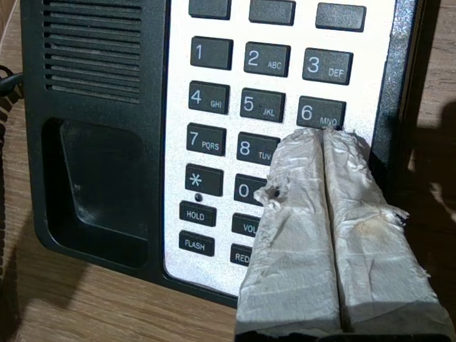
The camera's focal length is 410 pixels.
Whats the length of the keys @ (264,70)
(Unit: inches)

0.6 inches

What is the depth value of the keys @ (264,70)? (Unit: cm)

13.1 centimeters

